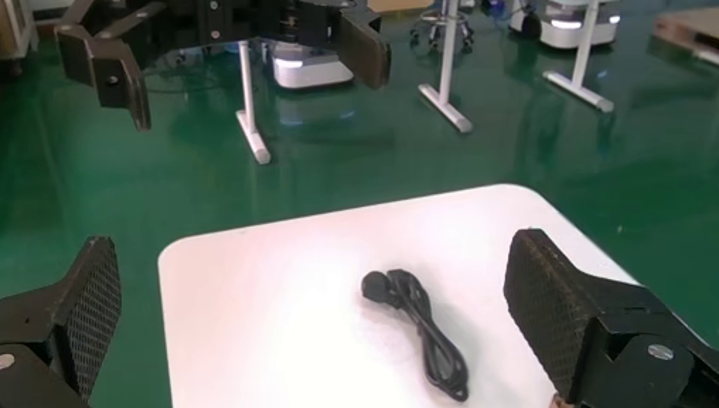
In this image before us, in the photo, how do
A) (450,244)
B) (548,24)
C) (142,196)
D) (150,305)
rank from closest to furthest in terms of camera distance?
(450,244), (150,305), (142,196), (548,24)

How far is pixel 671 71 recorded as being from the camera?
3673 mm

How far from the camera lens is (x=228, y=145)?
9.168 ft

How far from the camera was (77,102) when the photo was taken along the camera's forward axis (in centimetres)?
315.3

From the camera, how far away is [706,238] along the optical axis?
230.9 cm

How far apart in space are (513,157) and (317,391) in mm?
2258

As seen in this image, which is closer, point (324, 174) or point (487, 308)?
point (487, 308)

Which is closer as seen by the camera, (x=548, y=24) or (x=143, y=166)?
(x=143, y=166)

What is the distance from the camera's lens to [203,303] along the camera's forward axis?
0.759m

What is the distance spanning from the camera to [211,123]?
296.5cm

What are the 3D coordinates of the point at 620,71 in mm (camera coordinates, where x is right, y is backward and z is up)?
(1428, -3663, 731)

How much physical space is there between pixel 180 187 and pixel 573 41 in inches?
99.81

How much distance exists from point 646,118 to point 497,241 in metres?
2.550

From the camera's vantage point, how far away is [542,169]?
2691 millimetres

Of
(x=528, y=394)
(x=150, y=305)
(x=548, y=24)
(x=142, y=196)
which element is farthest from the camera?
(x=548, y=24)

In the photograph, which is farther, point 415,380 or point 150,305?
point 150,305

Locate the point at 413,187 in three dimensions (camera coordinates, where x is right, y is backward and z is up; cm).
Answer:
(20.8, -252.5, 6.3)

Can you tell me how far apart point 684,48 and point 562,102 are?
1258 millimetres

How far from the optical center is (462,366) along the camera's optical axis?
0.662 meters

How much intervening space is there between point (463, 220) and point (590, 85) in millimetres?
2808

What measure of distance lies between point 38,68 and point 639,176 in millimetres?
3297

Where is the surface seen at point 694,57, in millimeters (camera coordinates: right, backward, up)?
(1918, -3885, 846)

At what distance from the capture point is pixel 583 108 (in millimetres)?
3228
